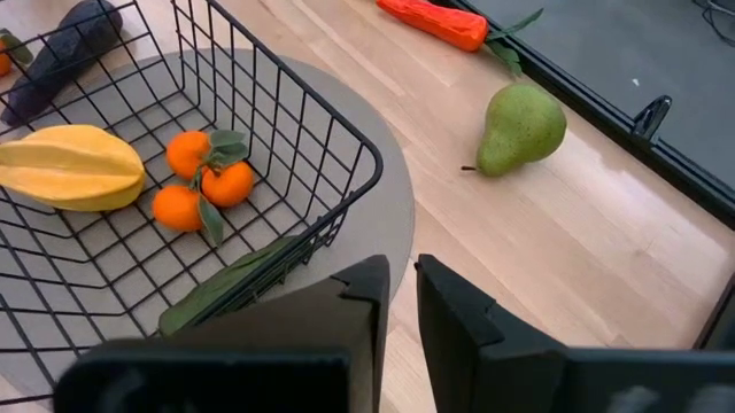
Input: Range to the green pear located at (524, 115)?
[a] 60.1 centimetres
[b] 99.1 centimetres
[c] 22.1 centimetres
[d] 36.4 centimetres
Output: [d]
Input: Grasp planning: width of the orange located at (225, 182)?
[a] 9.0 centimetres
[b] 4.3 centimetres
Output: [b]
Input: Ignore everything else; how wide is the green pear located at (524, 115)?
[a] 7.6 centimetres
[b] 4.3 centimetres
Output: [a]
